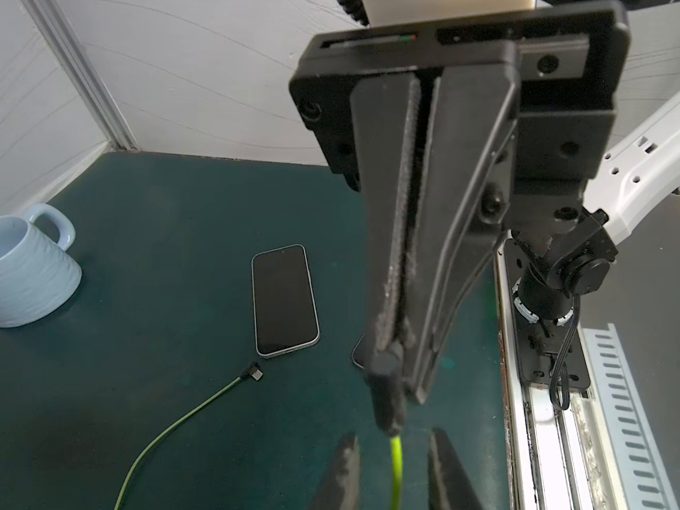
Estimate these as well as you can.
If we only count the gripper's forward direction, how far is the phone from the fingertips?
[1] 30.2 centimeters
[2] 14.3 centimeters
[1]
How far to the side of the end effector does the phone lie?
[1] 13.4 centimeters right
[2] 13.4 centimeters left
[2]
